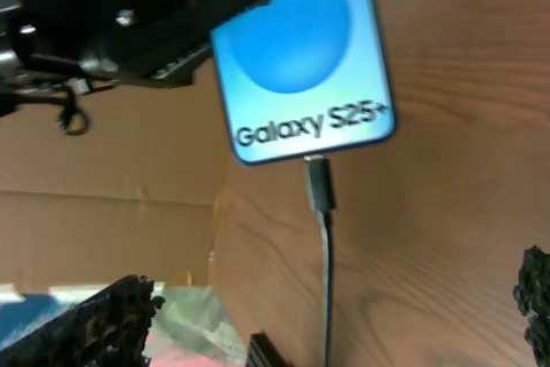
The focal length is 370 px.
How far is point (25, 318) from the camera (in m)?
0.787
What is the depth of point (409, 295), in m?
0.370
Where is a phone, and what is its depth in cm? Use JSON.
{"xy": [301, 63], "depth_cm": 15.4}
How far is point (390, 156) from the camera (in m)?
0.423
